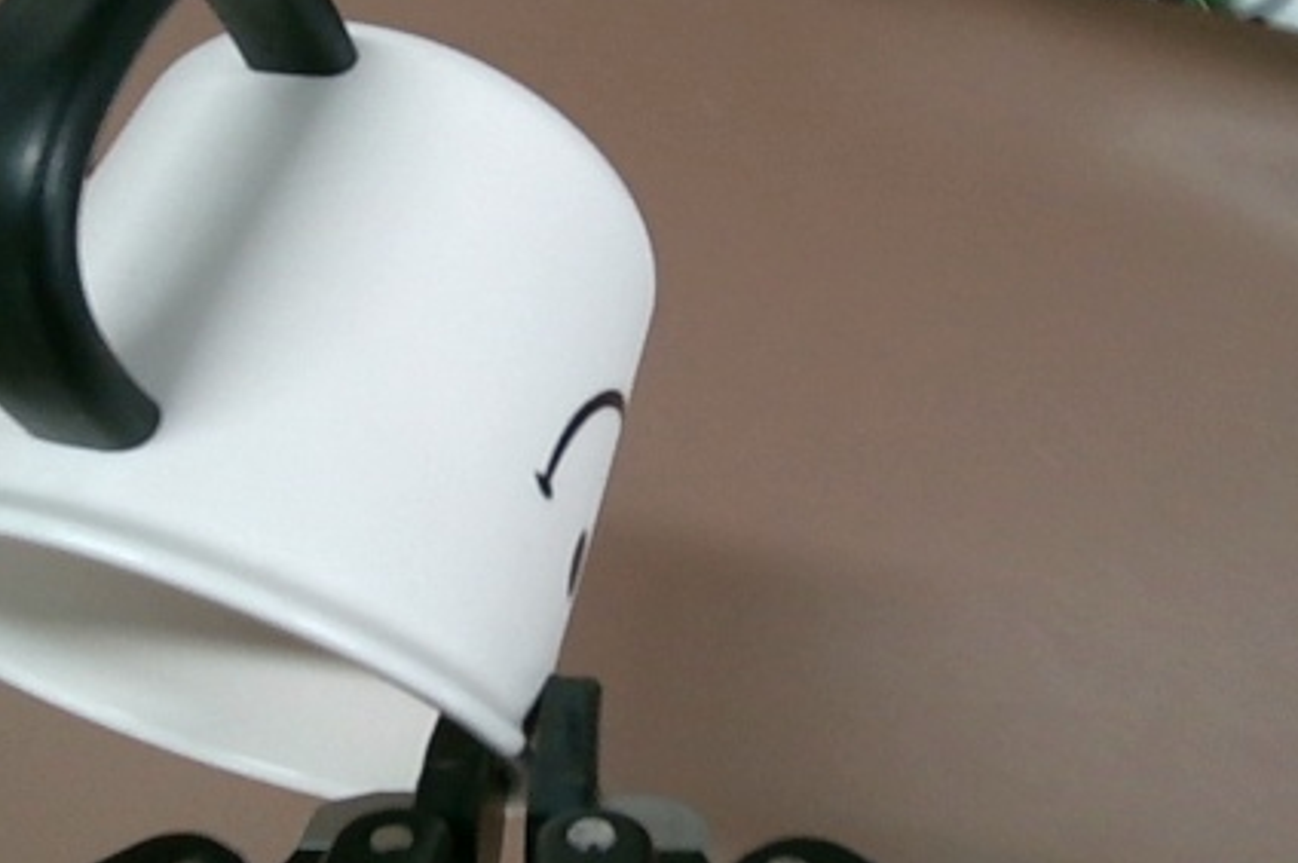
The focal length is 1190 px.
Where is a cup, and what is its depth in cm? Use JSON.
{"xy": [255, 494], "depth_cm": 12.5}
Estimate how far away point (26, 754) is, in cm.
44.1
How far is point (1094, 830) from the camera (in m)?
0.472
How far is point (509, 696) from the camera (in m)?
0.141
